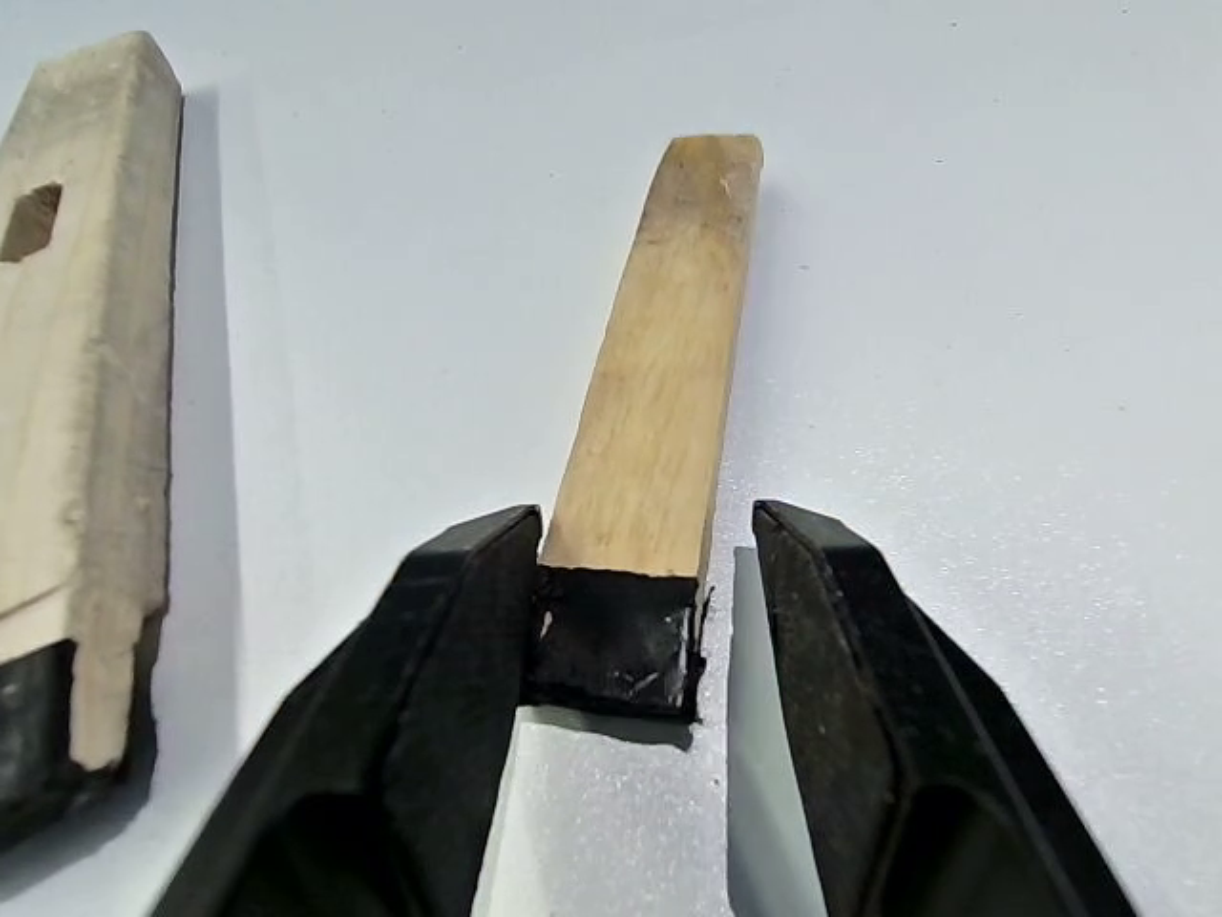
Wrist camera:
Find the true width of the wooden stick at pixel (634, 505).
a. 0.006 metres
b. 0.010 metres
c. 0.016 metres
d. 0.027 metres
d
Need depth of the wooden stick at pixel (634, 505) from the camera.
a. 0.100 metres
b. 0.059 metres
a
